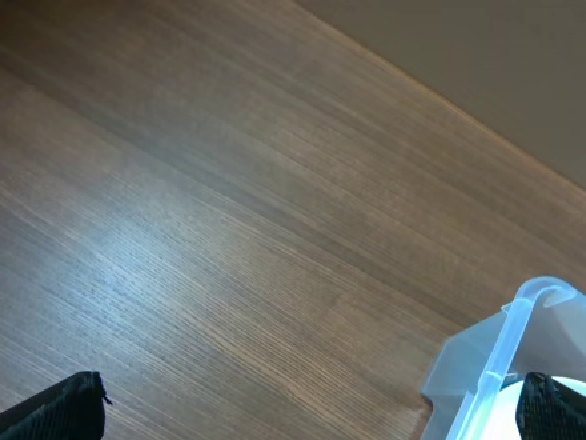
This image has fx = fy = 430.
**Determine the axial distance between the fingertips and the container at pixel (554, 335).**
Ignoring sideways offset, the container at pixel (554, 335) is ahead of the fingertips along the approach axis by 192 mm.

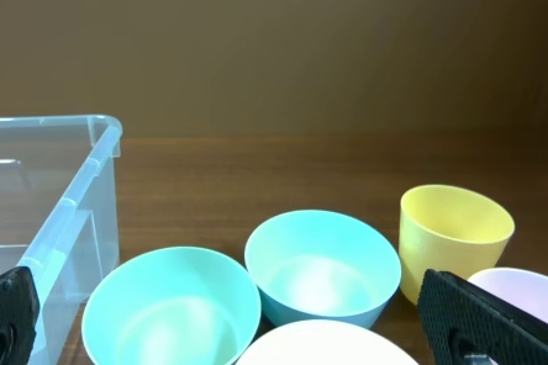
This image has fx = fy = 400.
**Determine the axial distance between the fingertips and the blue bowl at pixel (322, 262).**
Ignoring sideways offset, the blue bowl at pixel (322, 262) is ahead of the fingertips along the approach axis by 218 mm.

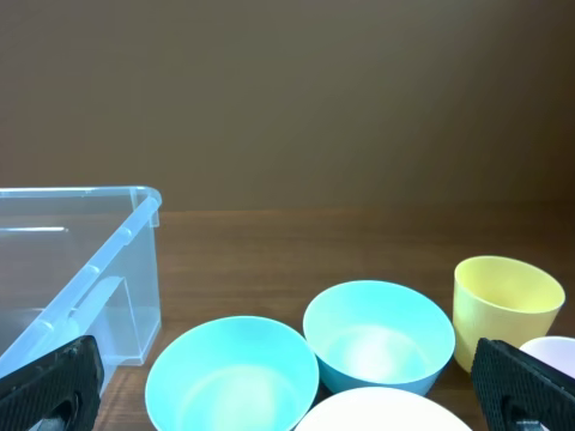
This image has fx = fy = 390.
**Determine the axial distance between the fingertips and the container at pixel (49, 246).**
Ignoring sideways offset, the container at pixel (49, 246) is ahead of the fingertips along the approach axis by 238 mm.

